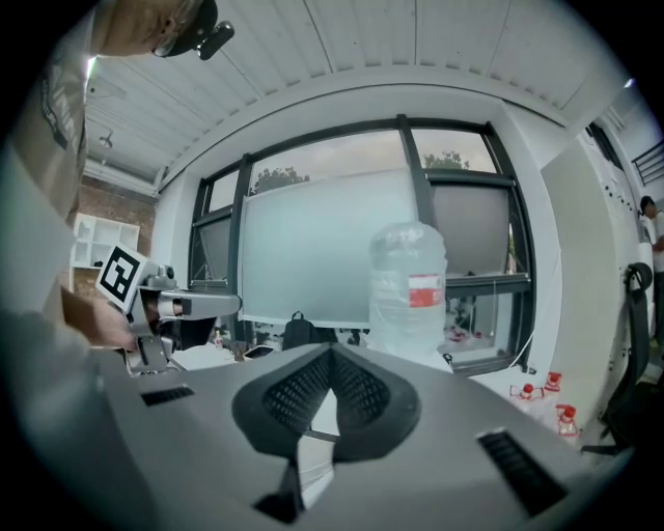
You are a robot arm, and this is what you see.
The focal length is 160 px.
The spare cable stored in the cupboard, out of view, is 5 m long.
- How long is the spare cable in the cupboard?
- 5 m
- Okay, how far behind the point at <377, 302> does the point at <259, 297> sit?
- About 871 mm
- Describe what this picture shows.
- A fisheye view from a gripper with black textured fingers shows a white room with a large dark-framed window, a big clear water bottle, a person holding a device with a patterned cube on the left, and another person in the background on the right.
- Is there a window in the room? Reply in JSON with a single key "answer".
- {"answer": "yes"}
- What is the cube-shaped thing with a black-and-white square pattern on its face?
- A fiducial marker cube
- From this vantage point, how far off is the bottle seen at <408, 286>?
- About 428 mm
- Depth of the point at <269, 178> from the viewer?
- About 1454 mm
